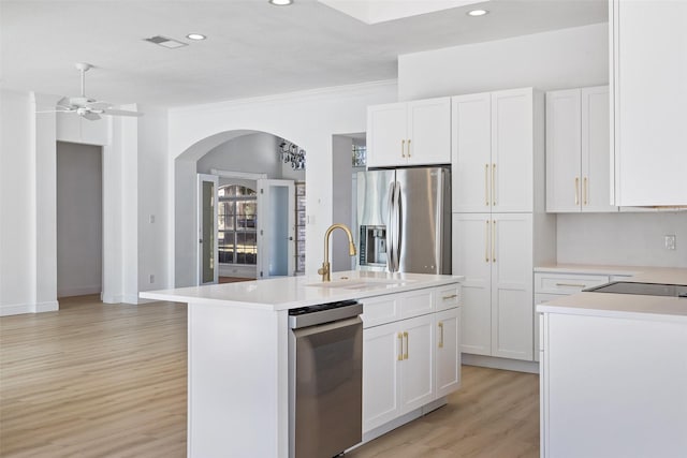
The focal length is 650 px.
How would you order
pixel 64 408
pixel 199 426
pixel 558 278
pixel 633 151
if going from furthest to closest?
pixel 558 278 → pixel 64 408 → pixel 199 426 → pixel 633 151

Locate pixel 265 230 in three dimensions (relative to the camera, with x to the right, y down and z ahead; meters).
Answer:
(-1.45, 0.02, 12.09)

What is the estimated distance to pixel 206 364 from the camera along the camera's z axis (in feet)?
9.75

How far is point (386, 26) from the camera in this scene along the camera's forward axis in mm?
5273

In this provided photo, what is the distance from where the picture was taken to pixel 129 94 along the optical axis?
835cm

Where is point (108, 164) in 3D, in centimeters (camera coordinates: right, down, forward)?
(-338, -93, 938)

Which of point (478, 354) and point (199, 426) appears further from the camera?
point (478, 354)

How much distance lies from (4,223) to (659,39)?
797 cm

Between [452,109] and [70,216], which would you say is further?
[70,216]

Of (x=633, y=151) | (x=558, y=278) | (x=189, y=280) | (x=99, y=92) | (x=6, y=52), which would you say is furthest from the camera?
(x=189, y=280)

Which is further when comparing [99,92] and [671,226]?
[99,92]

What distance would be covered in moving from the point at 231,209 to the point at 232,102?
444 cm

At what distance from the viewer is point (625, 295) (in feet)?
9.74

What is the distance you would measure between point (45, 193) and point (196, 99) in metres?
2.29

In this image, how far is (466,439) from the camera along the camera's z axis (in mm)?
3555

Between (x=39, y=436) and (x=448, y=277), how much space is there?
8.44ft

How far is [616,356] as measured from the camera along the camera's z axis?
8.20 ft

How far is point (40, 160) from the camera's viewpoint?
8.30m

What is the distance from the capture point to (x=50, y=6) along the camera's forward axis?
4.85m

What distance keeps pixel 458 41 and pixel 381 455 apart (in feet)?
12.5

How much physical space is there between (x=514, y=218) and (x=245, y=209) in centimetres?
817

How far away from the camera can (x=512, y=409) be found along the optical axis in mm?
4129

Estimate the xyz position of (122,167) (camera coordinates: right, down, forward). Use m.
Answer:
(-3.16, -0.88, 9.30)
